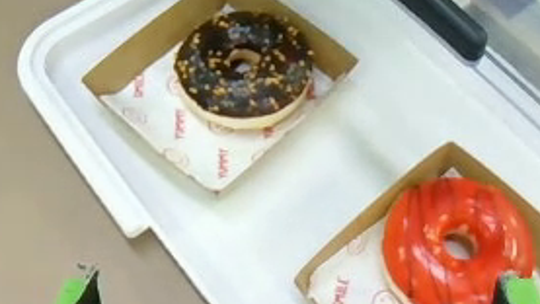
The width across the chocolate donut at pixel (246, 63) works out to 91 mm.
